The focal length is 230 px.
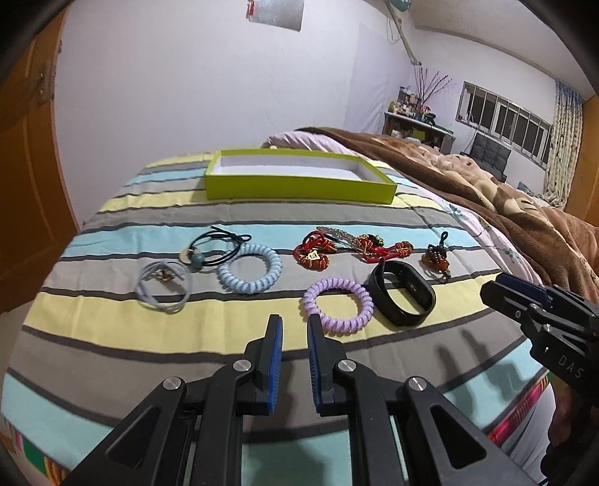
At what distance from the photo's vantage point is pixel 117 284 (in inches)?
6.21

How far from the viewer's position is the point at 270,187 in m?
0.289

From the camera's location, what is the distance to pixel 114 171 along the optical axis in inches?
33.99

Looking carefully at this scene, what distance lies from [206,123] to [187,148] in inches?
7.15

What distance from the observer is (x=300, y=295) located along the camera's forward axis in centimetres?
17.9

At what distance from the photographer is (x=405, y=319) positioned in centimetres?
15.9

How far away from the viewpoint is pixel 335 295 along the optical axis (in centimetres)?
18.3

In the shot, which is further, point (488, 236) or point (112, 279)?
point (488, 236)

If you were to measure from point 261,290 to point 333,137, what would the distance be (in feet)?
2.395

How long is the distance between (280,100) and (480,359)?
5.403 ft

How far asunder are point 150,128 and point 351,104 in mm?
1644

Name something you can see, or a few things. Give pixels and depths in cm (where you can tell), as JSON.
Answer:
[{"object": "brown blanket", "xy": [505, 209]}, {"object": "striped bedspread", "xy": [337, 213], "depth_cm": 28.8}, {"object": "teal bead", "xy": [197, 260], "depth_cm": 18.4}]

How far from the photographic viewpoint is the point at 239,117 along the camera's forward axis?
117.9 cm

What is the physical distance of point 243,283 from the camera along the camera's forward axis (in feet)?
0.567

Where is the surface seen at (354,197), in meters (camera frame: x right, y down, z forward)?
(0.084, -0.094, 0.320)

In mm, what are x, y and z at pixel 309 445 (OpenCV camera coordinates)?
(7, 98, 93)

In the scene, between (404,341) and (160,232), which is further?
(160,232)

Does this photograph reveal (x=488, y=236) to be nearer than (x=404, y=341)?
No
